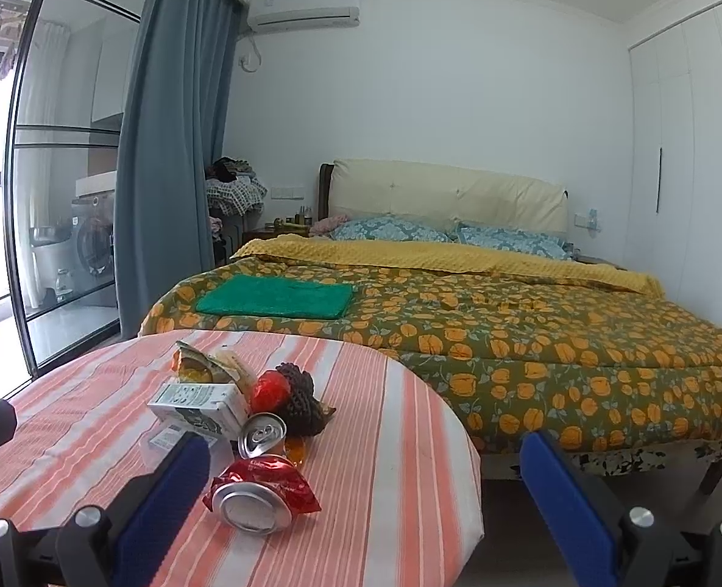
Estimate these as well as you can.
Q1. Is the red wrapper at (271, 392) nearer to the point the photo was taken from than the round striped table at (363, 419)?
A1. Yes.

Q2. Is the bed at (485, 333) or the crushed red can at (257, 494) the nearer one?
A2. Pretty sure it's the crushed red can.

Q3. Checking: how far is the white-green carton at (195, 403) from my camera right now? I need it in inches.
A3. It's about 13.6 in away.

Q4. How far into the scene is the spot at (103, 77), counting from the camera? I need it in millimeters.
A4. I'd estimate 2206 mm.

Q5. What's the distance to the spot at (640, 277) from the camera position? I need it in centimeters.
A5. That's 132.9 cm.

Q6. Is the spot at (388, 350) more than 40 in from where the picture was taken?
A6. No.

